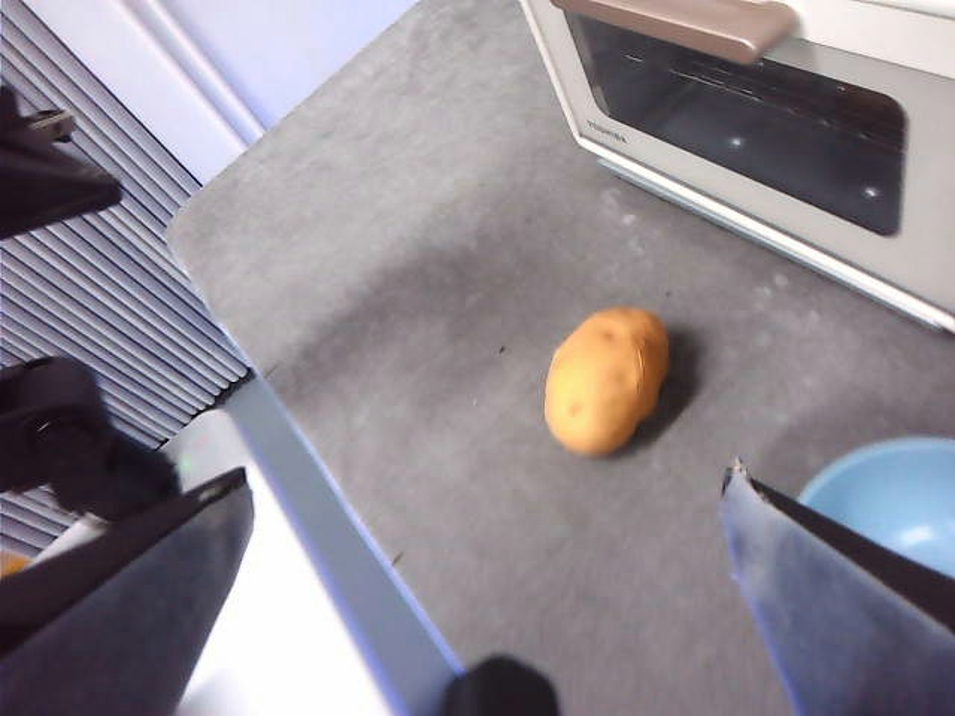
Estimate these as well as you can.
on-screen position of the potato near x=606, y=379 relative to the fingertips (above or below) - above
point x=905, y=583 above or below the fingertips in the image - below
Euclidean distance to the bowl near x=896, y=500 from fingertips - 26.7 cm
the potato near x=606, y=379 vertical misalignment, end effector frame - 7.7 cm down
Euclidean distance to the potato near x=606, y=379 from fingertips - 25.4 cm
